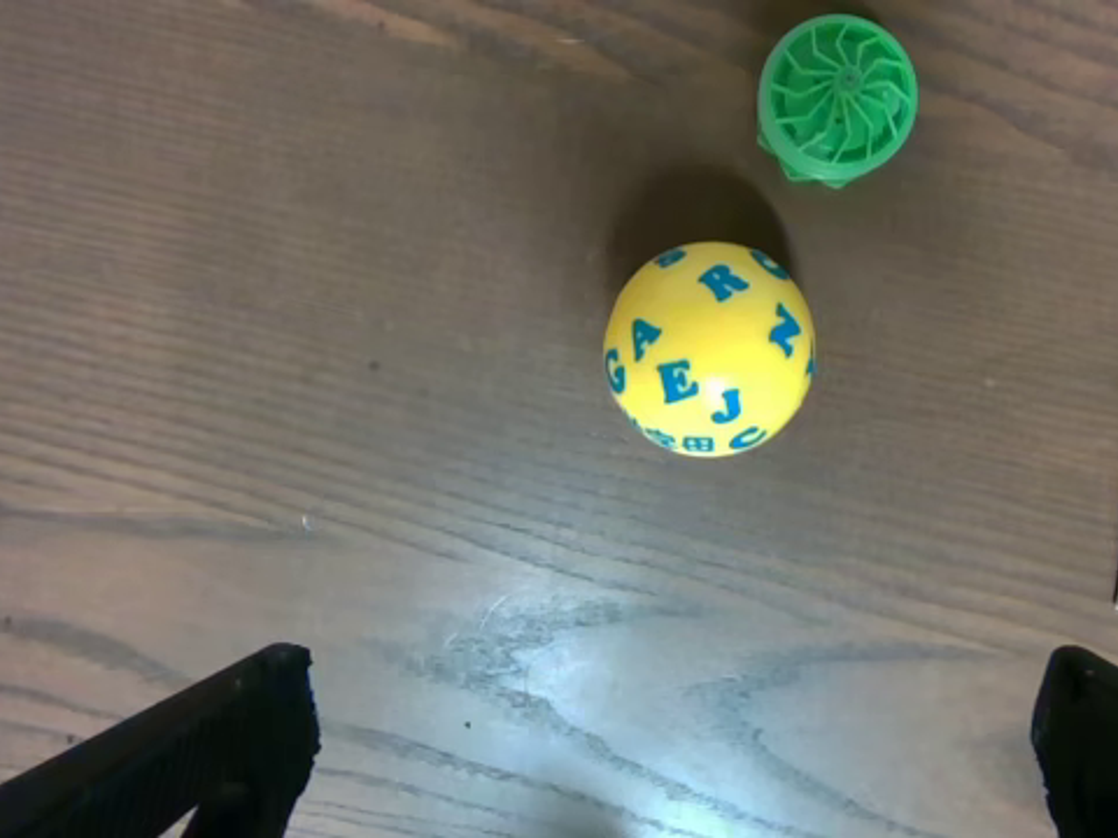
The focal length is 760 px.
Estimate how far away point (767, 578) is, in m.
0.277
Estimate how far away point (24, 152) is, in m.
0.264
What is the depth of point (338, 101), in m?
0.265
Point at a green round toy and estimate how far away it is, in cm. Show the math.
Position in the image: (837, 96)
Opposite edges: (758, 101), (918, 101)
Span in the image = 918 − 758 = 160 px
Actual span ≈ 5.2 cm
Depth = focal length × actual span / span in the image = 760 × 5.2 / 160 = 24.7 cm
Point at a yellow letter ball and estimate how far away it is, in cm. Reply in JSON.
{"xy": [706, 350], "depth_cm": 20.8}
